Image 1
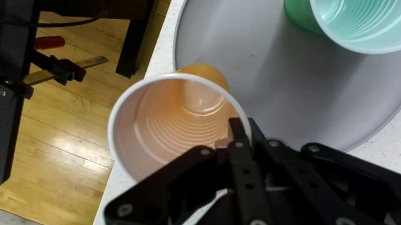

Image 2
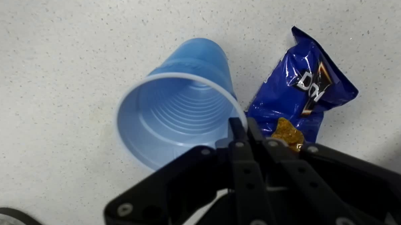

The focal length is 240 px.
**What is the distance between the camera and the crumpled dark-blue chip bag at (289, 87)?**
29cm

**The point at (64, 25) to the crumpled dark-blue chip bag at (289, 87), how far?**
29cm

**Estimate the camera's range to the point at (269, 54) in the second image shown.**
31cm

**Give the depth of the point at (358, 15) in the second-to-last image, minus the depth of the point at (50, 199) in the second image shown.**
-22cm

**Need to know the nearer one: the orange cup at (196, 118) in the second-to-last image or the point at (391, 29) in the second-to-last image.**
the point at (391, 29) in the second-to-last image

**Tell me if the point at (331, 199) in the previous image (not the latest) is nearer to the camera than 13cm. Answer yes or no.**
yes

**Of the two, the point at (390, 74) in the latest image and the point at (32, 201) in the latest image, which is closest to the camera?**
the point at (390, 74) in the latest image

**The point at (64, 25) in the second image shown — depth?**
31cm

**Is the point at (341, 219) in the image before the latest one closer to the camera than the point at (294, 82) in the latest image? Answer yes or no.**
yes

